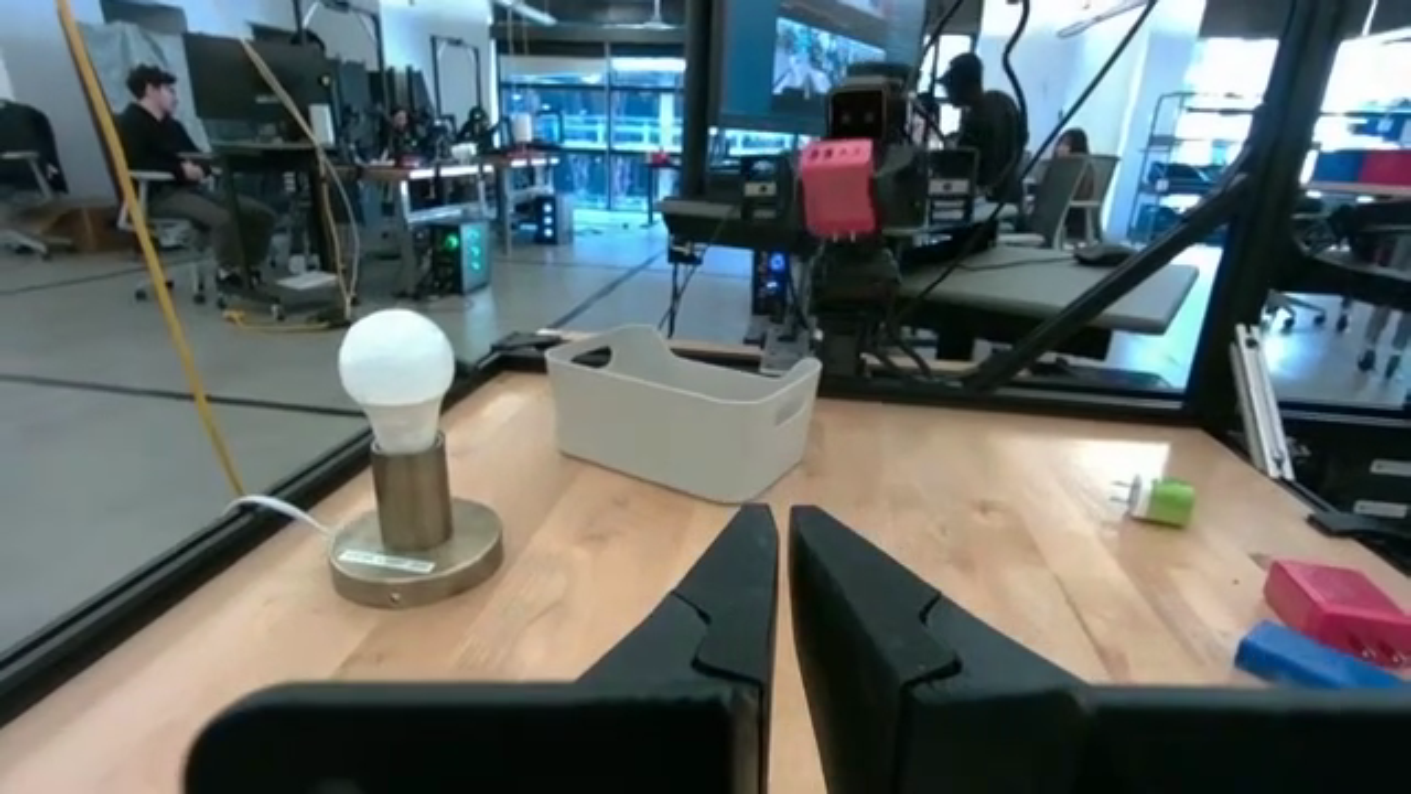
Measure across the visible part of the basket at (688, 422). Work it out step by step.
Actual span ≈ 20.4 cm
Opposite edges: (551, 388), (804, 438)
Apparent span = √((804 − 551)² + (438 − 388)²) = 258 px
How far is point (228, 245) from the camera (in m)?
3.650
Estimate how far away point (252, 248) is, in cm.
367.9
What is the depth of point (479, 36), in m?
4.710
